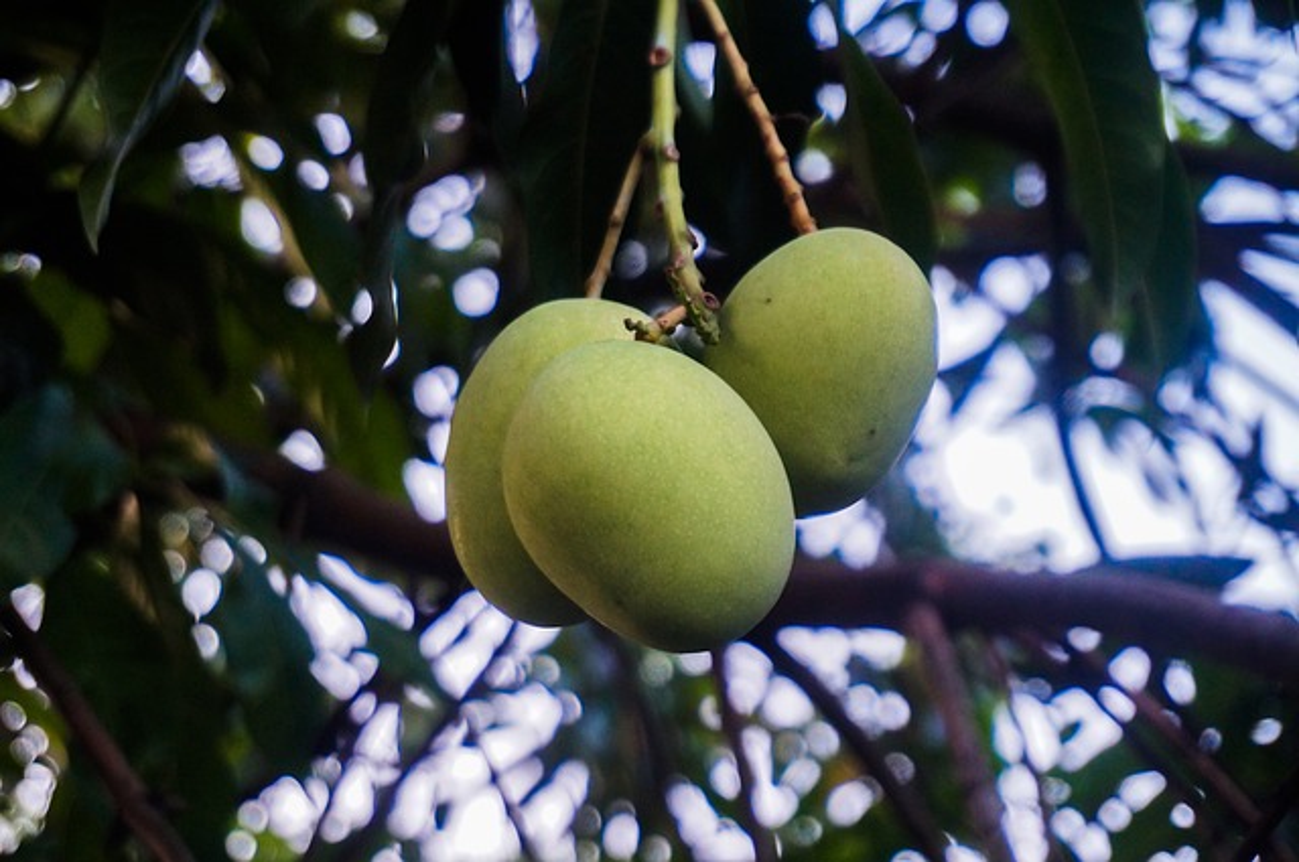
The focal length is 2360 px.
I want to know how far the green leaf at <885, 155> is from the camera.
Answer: 917 mm.
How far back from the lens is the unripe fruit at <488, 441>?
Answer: 719 mm.
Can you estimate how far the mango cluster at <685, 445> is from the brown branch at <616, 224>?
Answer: 129 mm.
